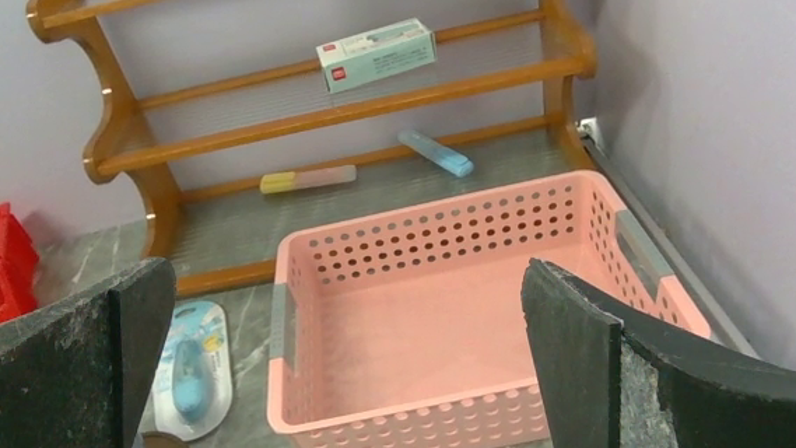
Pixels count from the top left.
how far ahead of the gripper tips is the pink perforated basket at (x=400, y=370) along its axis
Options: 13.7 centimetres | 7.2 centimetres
13.7 centimetres
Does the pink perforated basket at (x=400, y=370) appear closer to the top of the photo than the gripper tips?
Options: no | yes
no
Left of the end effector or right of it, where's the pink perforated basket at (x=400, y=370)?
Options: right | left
right
